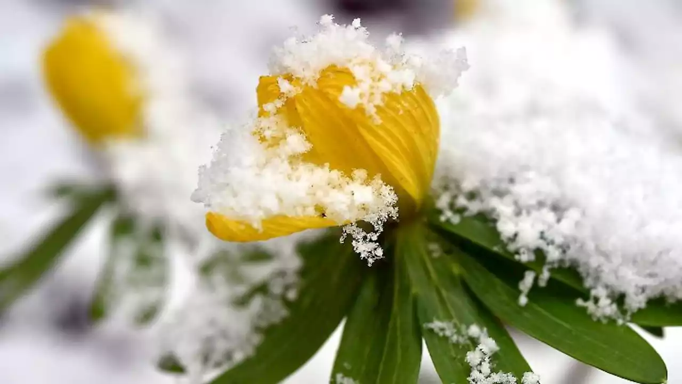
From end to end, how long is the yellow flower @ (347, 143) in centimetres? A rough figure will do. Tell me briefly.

Looks like 2 cm.

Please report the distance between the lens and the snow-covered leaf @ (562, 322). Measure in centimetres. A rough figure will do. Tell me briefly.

8 cm, roughly.

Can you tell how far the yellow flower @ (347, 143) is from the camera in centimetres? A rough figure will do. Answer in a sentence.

It's roughly 8 cm from the lens.

